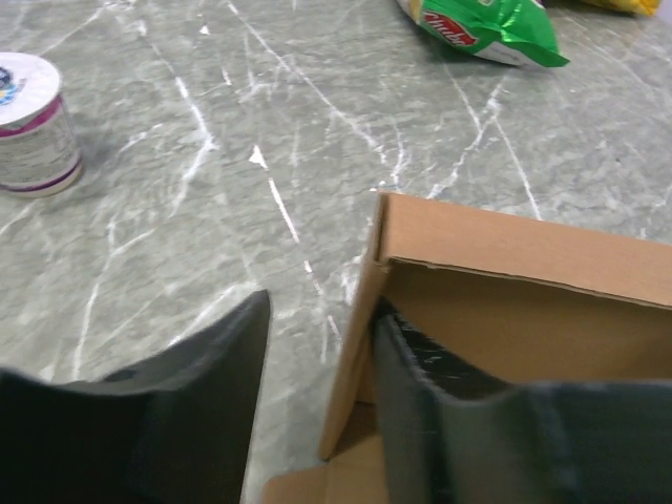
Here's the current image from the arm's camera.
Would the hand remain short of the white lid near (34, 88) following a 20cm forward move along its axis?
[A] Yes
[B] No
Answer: B
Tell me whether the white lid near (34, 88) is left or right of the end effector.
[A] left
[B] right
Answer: A
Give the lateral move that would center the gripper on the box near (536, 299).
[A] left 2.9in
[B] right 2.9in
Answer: B
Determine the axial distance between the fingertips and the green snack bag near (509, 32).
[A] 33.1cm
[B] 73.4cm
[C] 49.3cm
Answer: A
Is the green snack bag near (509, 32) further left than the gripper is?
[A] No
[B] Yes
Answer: A
